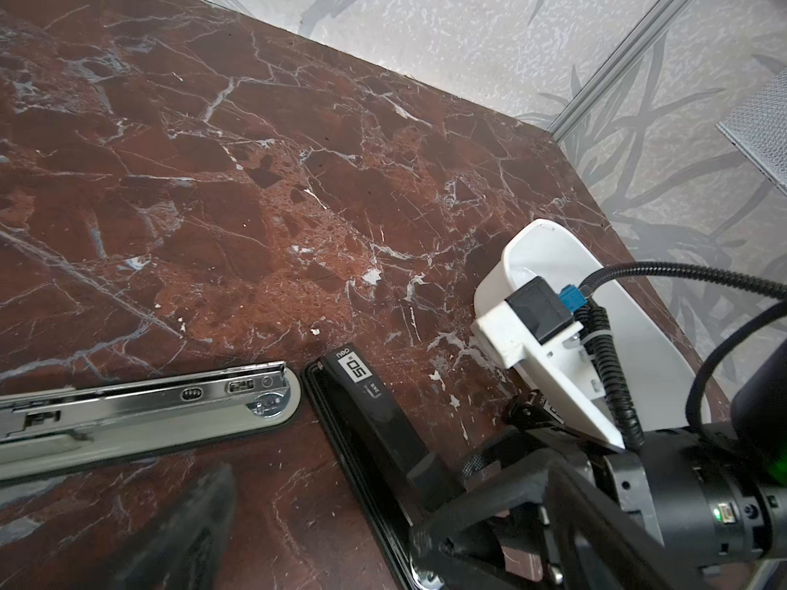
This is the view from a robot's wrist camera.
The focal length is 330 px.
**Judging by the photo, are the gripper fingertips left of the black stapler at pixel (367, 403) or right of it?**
Right.

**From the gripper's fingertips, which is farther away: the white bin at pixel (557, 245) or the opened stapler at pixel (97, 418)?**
The white bin.

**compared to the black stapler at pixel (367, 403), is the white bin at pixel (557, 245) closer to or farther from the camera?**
Farther.

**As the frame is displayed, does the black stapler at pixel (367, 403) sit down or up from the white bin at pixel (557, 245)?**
Down.

